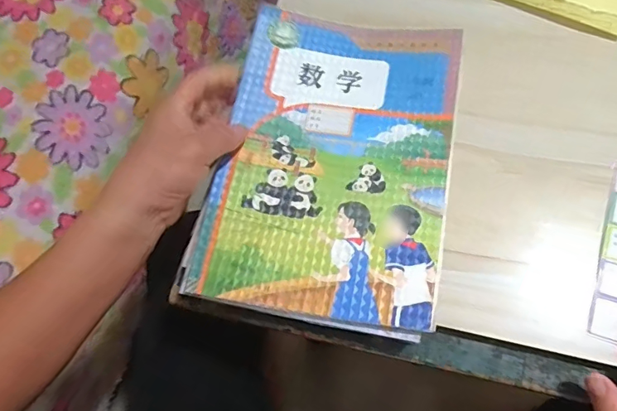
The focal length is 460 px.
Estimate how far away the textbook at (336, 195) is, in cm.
37.3
